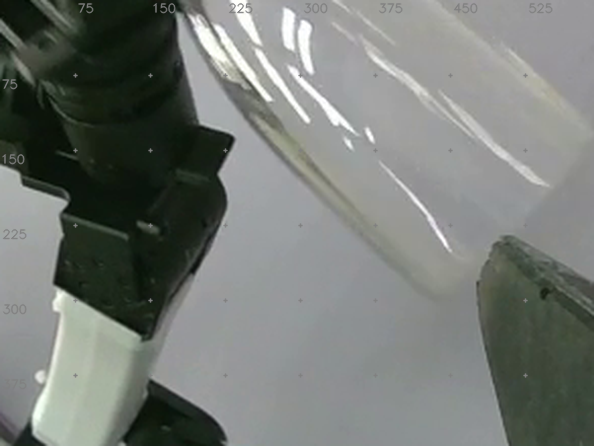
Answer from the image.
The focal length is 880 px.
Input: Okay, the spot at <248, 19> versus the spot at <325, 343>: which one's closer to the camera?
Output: spot at <248, 19>
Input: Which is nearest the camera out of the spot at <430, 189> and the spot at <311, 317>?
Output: spot at <430, 189>
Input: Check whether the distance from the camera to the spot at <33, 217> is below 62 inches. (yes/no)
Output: yes
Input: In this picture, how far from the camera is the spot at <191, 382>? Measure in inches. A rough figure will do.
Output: 33
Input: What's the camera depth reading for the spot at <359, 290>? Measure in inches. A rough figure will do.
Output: 32
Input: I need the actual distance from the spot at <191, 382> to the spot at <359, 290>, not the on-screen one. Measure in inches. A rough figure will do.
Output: 7
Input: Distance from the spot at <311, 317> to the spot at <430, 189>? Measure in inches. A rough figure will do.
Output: 25
